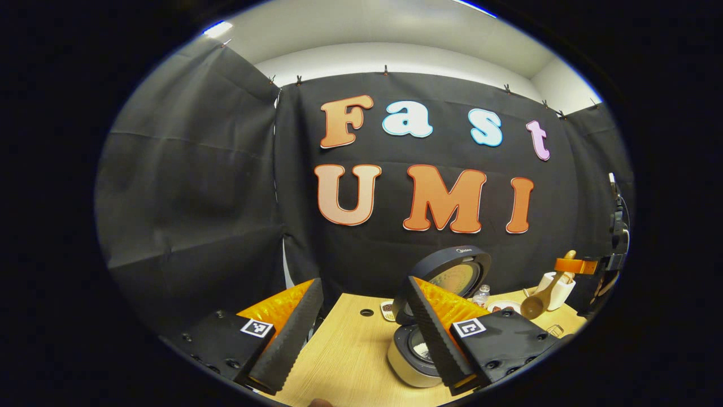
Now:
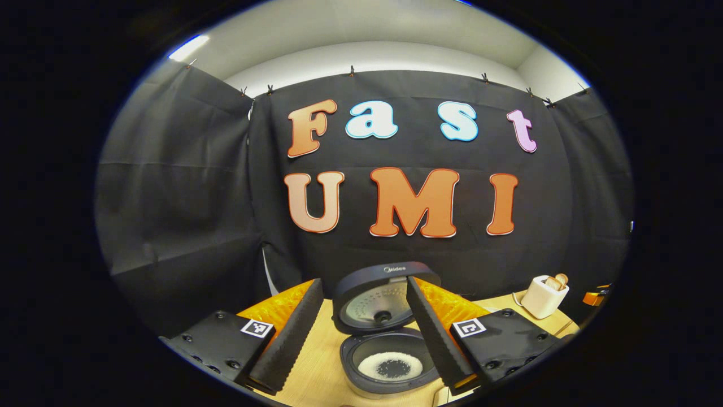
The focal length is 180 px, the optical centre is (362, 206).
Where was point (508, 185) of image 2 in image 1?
[526, 188]
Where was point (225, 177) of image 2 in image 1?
[251, 164]
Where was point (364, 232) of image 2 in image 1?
[397, 225]
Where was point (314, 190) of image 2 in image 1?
[348, 182]
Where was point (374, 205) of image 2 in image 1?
[409, 200]
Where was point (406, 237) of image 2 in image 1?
[437, 232]
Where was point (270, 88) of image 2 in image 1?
[299, 79]
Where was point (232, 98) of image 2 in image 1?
[262, 84]
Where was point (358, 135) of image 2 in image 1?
[395, 132]
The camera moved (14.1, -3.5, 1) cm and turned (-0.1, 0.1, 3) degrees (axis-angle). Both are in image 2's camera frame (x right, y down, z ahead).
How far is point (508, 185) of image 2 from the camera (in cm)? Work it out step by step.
Match in image 1: (526, 188)
Lens distortion: too large to triangulate
Depth ≈ 58.4 cm
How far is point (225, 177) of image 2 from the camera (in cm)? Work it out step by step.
Match in image 1: (251, 164)
Lens distortion: too large to triangulate
Depth ≈ 66.7 cm
